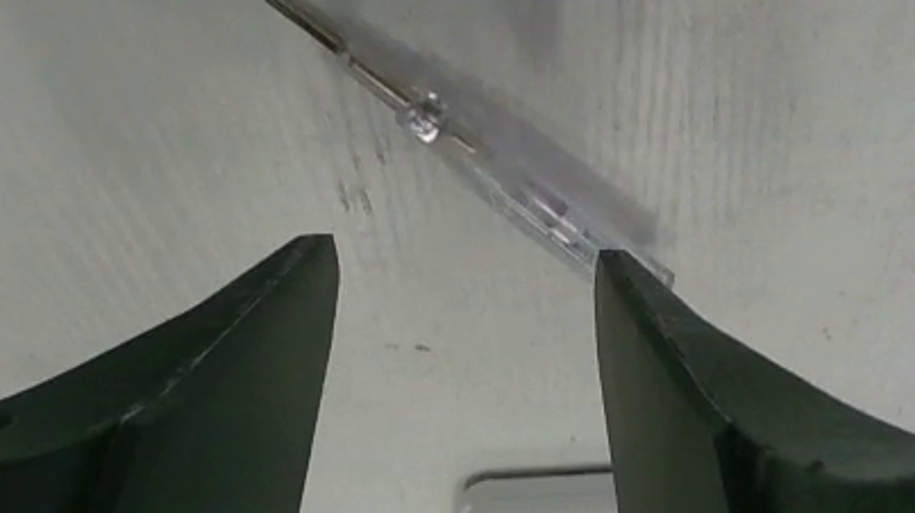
Query: does the tool need to go right to center on the screwdriver located at (525, 198)
A: No B: Yes
Result: B
Query: Along the direction of approach, how far does the screwdriver located at (525, 198) lie ahead of the tips?
A: 0.026 m B: 0.043 m C: 0.073 m
Result: A
